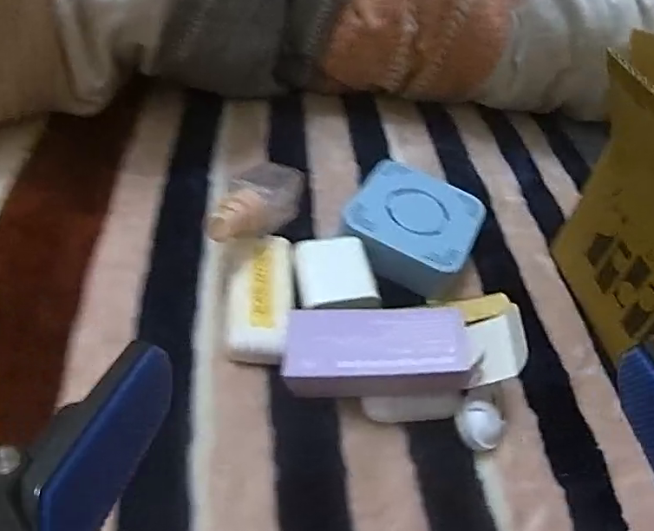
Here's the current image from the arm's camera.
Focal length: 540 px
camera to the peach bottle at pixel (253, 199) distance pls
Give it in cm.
about 30.0 cm
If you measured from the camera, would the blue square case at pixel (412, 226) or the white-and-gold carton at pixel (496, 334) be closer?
the white-and-gold carton
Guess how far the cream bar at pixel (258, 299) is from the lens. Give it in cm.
about 29.0 cm
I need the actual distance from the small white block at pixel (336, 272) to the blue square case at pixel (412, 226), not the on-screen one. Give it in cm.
about 6.3 cm
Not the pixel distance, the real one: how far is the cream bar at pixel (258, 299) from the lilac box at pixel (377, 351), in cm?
about 7.7 cm
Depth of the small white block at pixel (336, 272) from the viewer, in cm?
about 30.4 cm
